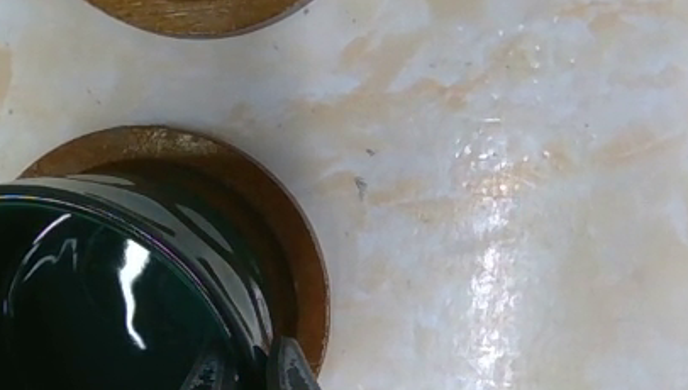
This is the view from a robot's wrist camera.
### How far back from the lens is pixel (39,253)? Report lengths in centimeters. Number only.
17

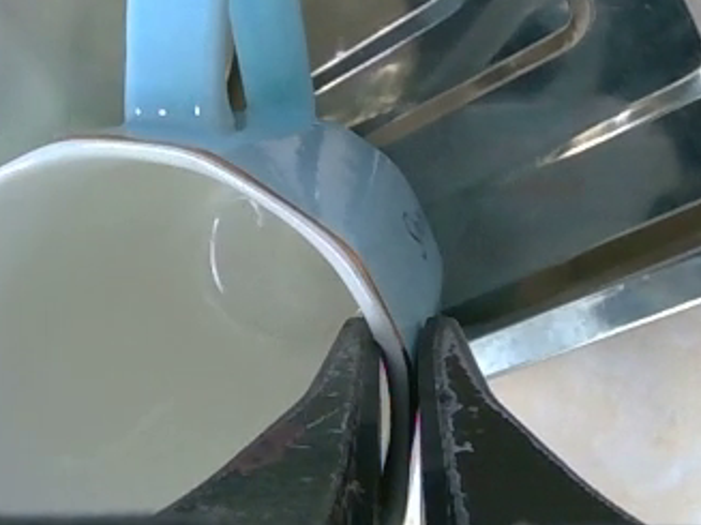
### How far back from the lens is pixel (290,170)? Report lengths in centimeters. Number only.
14

